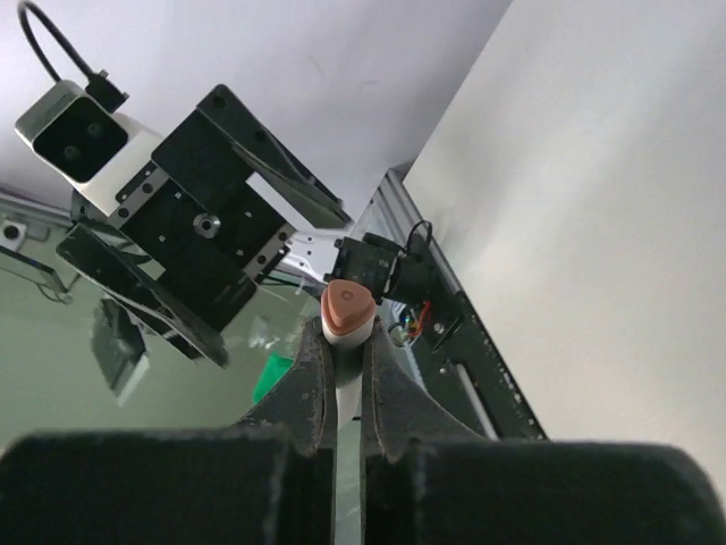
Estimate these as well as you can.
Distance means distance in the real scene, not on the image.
what is distance between the point at (244, 267) and the point at (635, 94)
Just about 42.3 cm.
Please tell me whether the point at (242, 21) or the point at (239, 132) is farther from the camera.
Farther: the point at (242, 21)
What's the z-distance of the point at (244, 267) from the camera?
Around 30.6 cm.
Between the point at (242, 21) and the point at (461, 505), what's the distance?
About 82.3 cm apart.
Quick sanity check: the point at (635, 94) more than 100 cm out from the camera? Yes or no?
no
Which is the closer of the two, the point at (518, 242) or the point at (461, 505)?
The point at (461, 505), I think.
How far does the camera sit from the point at (254, 453)?
Somewhere near 3.3 cm.
